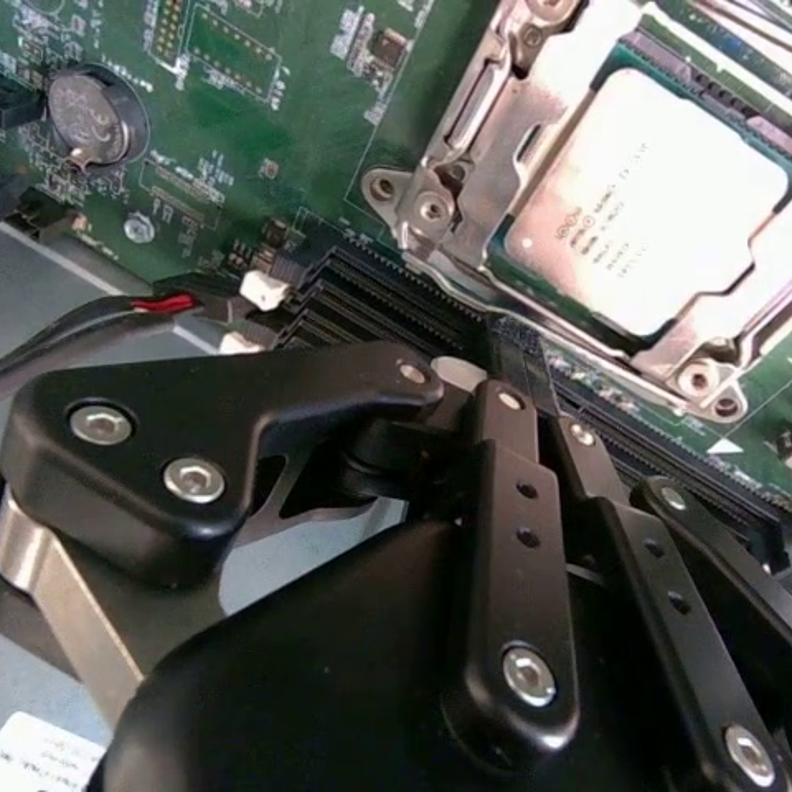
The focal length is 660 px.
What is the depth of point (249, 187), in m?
0.153
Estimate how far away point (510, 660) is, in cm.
6.4
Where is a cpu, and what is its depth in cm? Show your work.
Location: (655, 188)
Endpoints: (587, 308), (714, 117)
Span in the image = √((714 − 587)² + (308 − 117)²) = 229 px
Physical span ≈ 4.3 cm
Distance from the camera = focal length × physical span ÷ span in the image = 660 × 4.3 ÷ 229 = 12.4 cm
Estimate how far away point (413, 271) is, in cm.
15.3
